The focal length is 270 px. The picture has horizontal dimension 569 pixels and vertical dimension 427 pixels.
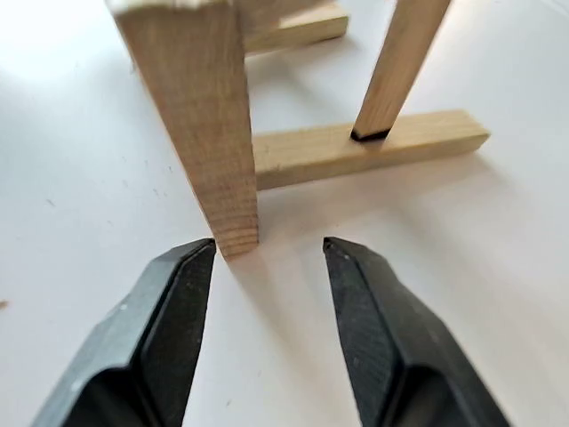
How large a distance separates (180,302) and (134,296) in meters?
0.011

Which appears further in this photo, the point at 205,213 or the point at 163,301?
the point at 205,213

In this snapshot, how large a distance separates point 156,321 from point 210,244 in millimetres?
37

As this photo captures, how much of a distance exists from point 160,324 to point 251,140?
0.056 meters

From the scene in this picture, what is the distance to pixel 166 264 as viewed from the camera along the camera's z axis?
0.238ft

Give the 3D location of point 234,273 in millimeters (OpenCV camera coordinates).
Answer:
(-24, 23, 142)

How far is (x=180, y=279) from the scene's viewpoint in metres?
0.069

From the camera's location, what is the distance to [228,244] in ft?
0.437

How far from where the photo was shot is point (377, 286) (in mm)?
65

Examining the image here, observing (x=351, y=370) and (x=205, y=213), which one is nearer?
(x=351, y=370)

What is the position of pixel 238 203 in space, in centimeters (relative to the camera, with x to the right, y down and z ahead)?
(-1.7, -1.1, 11.2)

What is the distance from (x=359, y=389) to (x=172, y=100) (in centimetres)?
8.7

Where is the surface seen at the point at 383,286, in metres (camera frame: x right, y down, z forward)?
(0.025, 0.014, 0.065)

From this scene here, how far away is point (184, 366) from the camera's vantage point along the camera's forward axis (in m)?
0.071

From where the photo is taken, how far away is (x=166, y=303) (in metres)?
0.062

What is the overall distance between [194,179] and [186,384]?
0.062 metres

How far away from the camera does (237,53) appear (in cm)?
6.5

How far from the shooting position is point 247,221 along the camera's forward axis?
0.124 m

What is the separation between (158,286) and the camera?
0.216 ft
